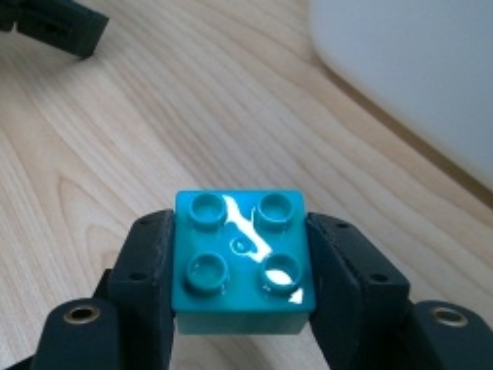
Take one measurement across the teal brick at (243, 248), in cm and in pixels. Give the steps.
Real span ~ 3.6 cm
Edges: (243, 191), (243, 333)
Span in the image = 333 - 191 = 142 px
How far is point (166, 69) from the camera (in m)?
0.214
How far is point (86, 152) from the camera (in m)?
0.190
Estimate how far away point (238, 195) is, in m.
0.111
